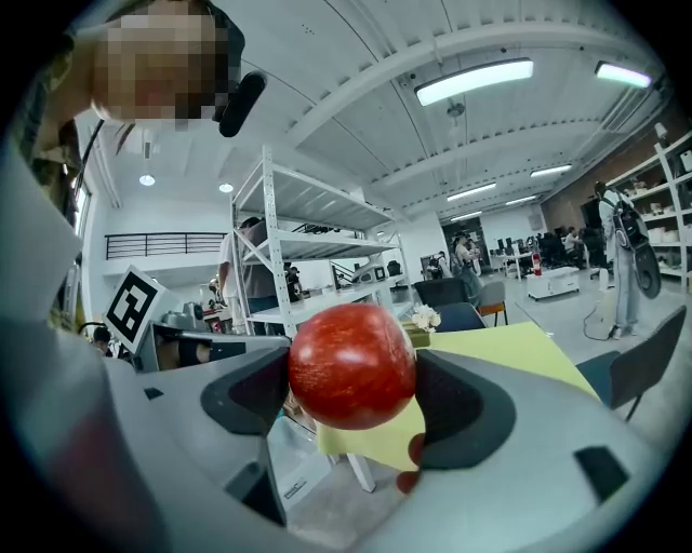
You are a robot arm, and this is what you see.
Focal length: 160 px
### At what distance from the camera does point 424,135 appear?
About 1828mm.

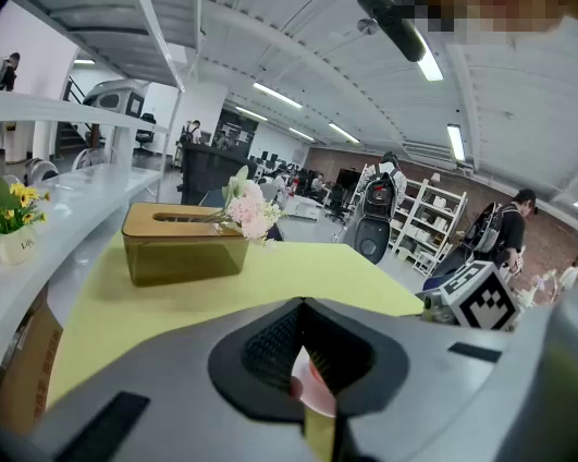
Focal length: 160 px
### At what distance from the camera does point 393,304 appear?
About 393mm.

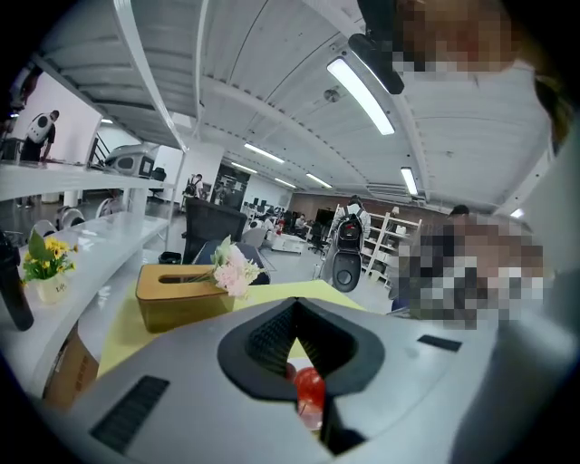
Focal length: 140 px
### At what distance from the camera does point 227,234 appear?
About 1040mm.

